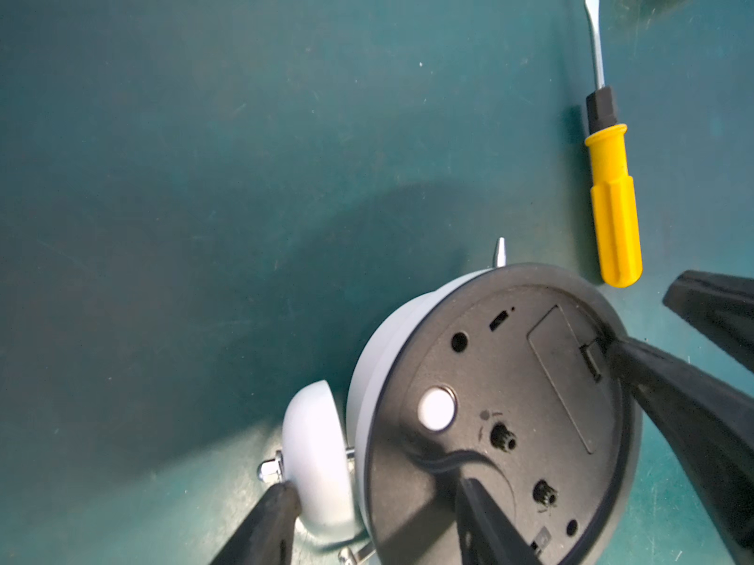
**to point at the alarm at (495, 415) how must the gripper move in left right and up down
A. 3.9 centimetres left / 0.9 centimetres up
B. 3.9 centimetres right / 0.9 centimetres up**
B

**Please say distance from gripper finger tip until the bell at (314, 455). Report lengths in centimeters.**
2.1 centimetres

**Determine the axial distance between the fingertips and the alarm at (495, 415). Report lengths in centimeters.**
1.6 centimetres

